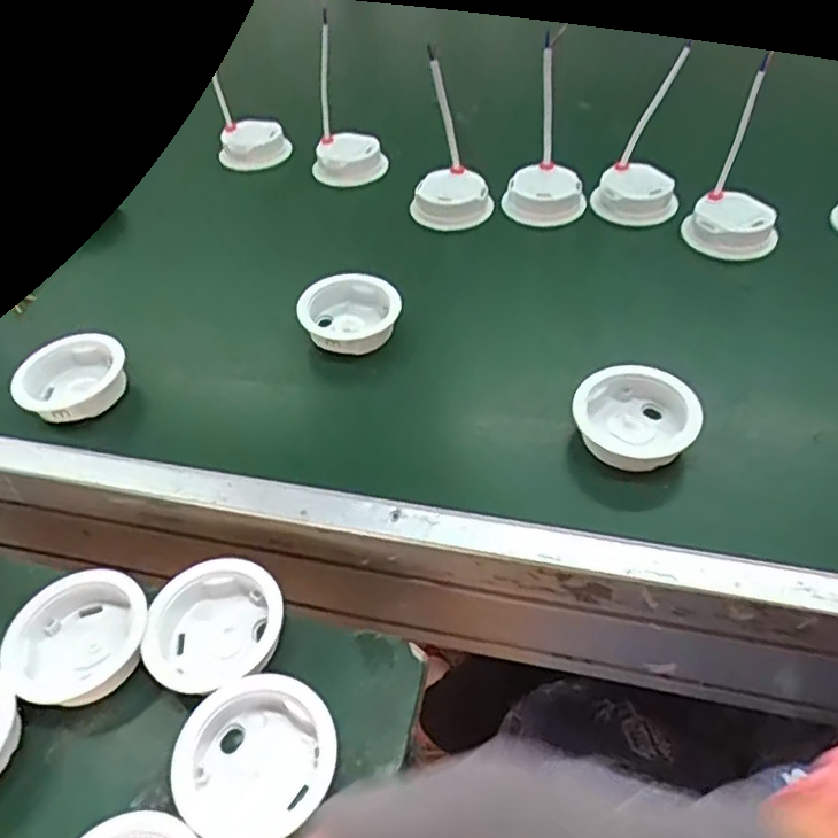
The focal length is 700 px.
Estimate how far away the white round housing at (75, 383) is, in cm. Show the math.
Edge pixels: (10, 381), (127, 380)
Actual size ≈ 8.1 cm
Size in the image = √((127 − 10)² + (381 − 380)²) = 117 px
Distance = focal length × actual size / size in the image = 700 × 8.1 / 117 = 48.5 cm
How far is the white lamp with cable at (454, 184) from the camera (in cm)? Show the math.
Edge pixels: (427, 44), (492, 213)
Actual size ≈ 14.9 cm
Size in the image = √((492 − 427)² + (213 − 44)²) = 181 px
Distance = focal length × actual size / size in the image = 700 × 14.9 / 181 = 57.6 cm
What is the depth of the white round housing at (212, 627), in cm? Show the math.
Edge pixels: (146, 626), (283, 626)
Actual size ≈ 7.4 cm
Size in the image = 283 − 146 = 137 px
Distance = focal length × actual size / size in the image = 700 × 7.4 / 137 = 37.8 cm
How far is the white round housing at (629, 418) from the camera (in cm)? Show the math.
Edge pixels: (572, 417), (703, 417)
Actual size ≈ 7.9 cm
Size in the image = 703 − 572 = 131 px
Distance = focal length × actual size / size in the image = 700 × 7.9 / 131 = 42.2 cm
